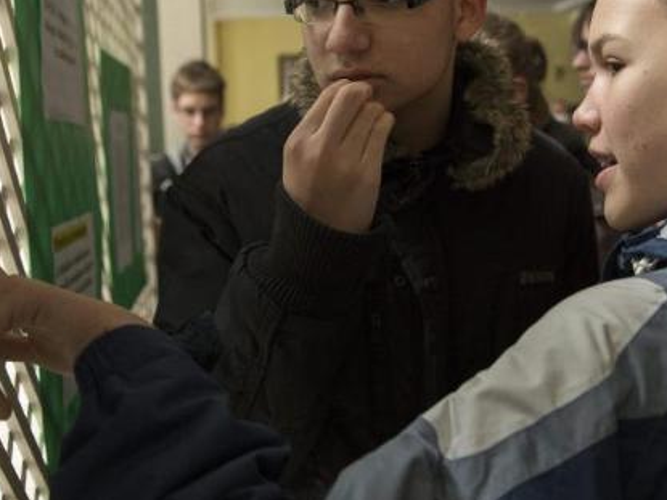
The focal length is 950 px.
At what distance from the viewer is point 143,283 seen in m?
2.05

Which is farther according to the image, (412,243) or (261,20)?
(261,20)

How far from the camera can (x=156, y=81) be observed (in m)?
3.47

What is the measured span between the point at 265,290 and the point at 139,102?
1.55 m

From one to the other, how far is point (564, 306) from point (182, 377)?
0.85ft

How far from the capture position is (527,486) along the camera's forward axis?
545 millimetres

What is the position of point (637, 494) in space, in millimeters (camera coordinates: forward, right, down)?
(572, 182, 146)

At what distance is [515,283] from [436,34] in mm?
319

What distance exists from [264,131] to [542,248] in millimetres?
379

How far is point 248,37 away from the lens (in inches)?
338

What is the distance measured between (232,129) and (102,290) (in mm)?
406

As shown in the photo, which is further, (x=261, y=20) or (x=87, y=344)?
(x=261, y=20)

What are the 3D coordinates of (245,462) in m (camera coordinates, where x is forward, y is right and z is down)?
(0.61, -0.06, 0.13)

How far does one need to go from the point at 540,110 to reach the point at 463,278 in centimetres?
140

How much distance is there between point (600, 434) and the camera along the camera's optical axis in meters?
0.55

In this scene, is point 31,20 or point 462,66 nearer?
point 31,20

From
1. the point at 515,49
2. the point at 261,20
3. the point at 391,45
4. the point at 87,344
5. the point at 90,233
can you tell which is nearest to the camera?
the point at 87,344

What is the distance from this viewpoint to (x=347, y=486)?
58 cm

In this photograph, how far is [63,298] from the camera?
69 centimetres

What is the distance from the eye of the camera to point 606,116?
30.6 inches

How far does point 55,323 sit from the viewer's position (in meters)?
0.68

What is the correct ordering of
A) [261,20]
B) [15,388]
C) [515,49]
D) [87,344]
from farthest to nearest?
[261,20]
[515,49]
[15,388]
[87,344]

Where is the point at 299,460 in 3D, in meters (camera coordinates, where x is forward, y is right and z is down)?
(1.02, -0.04, 0.22)
